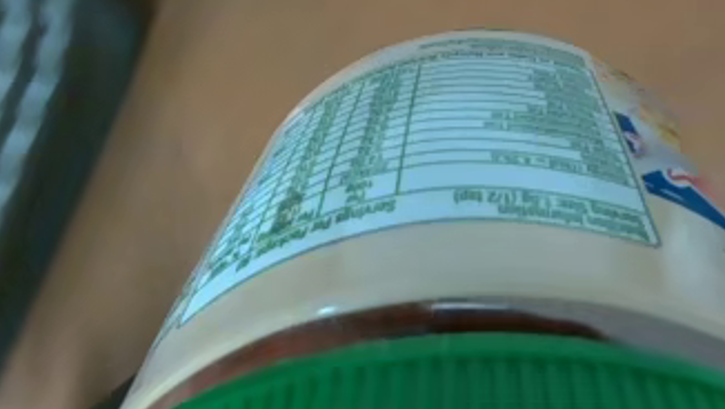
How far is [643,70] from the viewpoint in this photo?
22.7 centimetres

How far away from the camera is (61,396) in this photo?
491 millimetres

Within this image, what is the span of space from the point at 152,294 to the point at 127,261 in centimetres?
3.5

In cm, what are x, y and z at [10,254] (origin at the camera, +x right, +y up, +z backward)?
(-21.3, -2.9, -47.8)

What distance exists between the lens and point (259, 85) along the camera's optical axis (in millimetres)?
377

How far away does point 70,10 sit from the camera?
0.42 meters

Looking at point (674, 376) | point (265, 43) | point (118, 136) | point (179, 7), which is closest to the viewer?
point (674, 376)

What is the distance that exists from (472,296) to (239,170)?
1.089ft

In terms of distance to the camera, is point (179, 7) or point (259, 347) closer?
point (259, 347)

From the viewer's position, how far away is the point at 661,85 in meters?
0.22

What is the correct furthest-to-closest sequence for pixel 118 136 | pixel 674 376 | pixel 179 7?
pixel 118 136 → pixel 179 7 → pixel 674 376

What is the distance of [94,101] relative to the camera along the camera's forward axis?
44.5 cm

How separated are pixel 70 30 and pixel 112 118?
6.3cm

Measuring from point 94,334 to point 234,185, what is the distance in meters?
0.15

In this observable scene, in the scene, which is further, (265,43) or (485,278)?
(265,43)

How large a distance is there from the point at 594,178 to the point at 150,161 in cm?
40.3

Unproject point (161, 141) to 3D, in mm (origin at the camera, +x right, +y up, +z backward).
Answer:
(-116, 38, -438)

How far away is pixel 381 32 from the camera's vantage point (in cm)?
31.6

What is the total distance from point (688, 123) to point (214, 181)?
10.02 inches

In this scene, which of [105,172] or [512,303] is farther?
[105,172]

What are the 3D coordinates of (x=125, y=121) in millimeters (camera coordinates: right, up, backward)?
(-146, 53, -469)

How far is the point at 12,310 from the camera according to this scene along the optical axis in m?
0.51

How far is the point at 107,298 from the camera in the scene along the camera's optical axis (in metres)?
0.46
